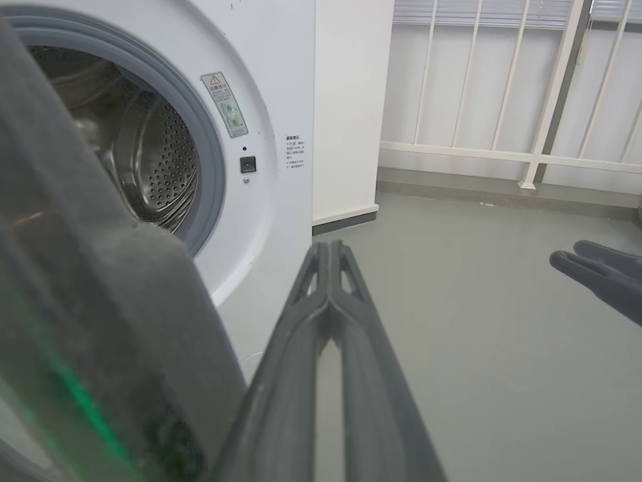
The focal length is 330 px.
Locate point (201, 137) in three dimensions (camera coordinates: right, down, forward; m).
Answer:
(-0.154, -0.133, 0.431)

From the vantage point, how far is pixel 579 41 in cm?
122.8

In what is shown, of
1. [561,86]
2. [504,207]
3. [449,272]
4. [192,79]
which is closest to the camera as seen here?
[192,79]

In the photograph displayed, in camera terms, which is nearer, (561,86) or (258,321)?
(258,321)

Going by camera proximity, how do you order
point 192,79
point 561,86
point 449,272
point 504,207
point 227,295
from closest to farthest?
point 192,79 < point 227,295 < point 449,272 < point 561,86 < point 504,207

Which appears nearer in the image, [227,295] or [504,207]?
[227,295]

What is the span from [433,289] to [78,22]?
3.202 feet

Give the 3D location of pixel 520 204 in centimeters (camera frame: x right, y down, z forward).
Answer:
(95.1, -17.2, 154.7)

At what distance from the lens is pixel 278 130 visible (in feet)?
1.506

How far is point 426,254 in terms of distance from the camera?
46.82 inches

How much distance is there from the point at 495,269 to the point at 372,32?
91.5cm

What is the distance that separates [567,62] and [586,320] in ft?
3.461

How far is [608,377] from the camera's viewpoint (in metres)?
0.724

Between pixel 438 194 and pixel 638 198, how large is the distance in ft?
2.915

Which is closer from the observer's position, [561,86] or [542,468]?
[542,468]

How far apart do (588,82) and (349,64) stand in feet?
3.433

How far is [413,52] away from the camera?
4.943 ft

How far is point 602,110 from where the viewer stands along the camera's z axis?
1334 mm

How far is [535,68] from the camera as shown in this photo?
134.4 cm

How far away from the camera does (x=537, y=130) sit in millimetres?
1450

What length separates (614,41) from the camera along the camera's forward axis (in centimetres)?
119.6

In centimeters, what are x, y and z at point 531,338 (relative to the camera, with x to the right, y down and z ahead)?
(53.8, 25.0, 83.1)

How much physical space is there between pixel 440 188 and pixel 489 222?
0.339 metres
